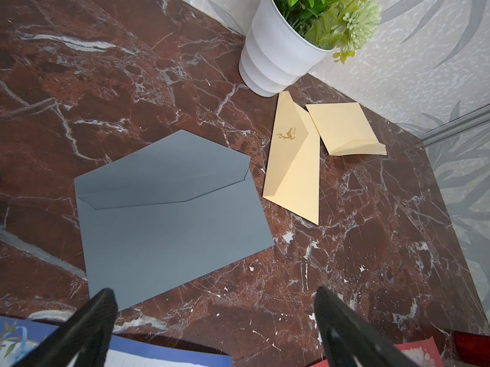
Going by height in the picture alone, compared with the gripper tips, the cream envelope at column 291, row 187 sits higher.
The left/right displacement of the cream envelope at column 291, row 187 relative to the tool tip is 12.2 centimeters to the right.
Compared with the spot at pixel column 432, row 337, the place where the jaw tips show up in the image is higher.
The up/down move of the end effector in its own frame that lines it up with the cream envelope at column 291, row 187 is 7.0 centimeters down.
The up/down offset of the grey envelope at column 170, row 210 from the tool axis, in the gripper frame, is 4.8 centimeters down.
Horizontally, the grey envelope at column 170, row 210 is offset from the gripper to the left.
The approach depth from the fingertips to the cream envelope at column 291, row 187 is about 23.2 centimeters.
